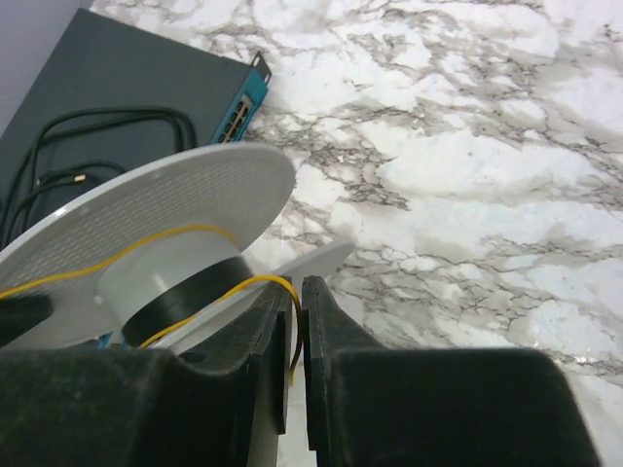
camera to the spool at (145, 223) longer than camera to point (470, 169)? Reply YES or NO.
NO.
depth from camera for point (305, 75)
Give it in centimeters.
From where the picture was taken, point (305, 75) is about 44.4 centimetres away.
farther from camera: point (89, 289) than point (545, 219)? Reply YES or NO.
NO.
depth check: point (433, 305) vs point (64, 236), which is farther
Checking point (433, 305) against point (64, 236), the farther from the camera turns out to be point (433, 305).
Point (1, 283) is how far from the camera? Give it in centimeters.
Point (1, 283) is at a depth of 15.2 centimetres.
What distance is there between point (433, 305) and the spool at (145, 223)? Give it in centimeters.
From point (433, 305) to the spool at (145, 223) it is 27.1 centimetres.
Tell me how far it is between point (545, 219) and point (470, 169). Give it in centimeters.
The distance separating point (545, 219) and point (470, 169) is roughly 8.2 centimetres.
